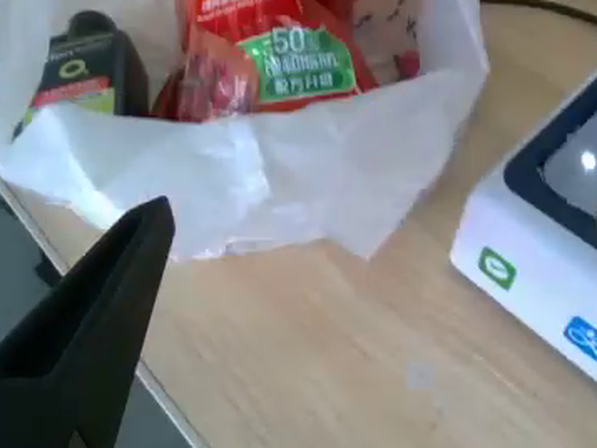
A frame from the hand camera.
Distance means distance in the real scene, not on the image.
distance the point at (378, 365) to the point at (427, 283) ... 4.8 cm.
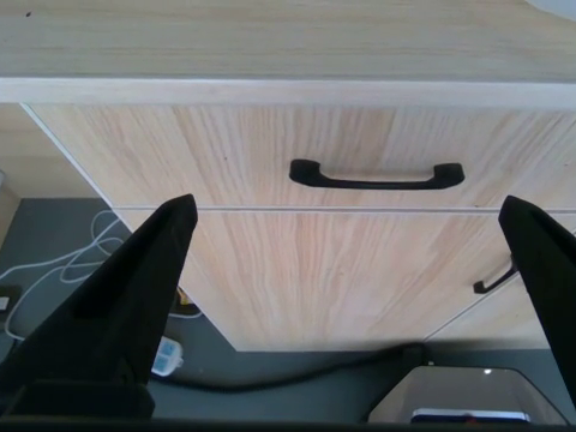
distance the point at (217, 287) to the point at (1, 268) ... 80.8 cm.
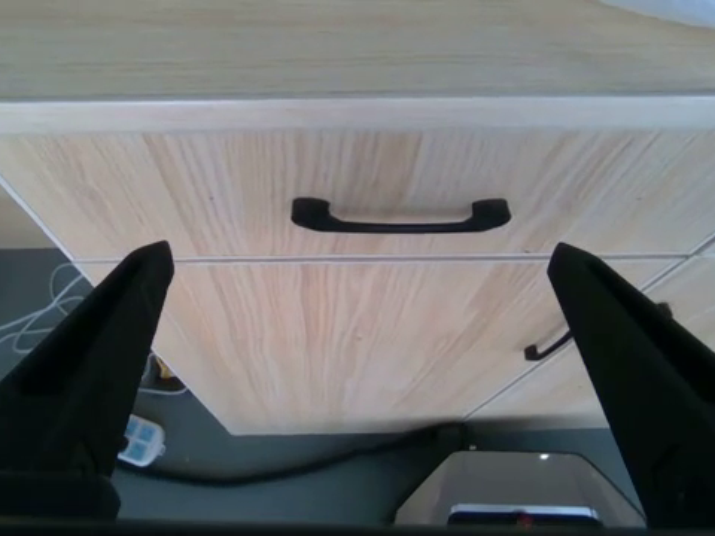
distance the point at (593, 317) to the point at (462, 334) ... 38.0 cm.
